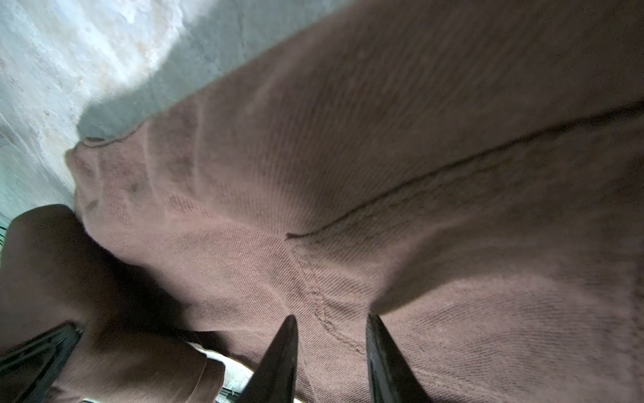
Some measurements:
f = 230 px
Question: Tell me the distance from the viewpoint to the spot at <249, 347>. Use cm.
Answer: 20.9 cm.

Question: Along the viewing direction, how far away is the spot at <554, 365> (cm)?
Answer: 7.9 cm.

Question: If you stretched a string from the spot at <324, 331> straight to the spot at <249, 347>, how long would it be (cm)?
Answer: 12.0 cm.

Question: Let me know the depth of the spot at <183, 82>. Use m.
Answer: 0.097 m.

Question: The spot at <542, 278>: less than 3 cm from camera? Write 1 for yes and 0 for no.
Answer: 0

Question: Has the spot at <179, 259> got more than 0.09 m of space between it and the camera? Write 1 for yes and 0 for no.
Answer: 1

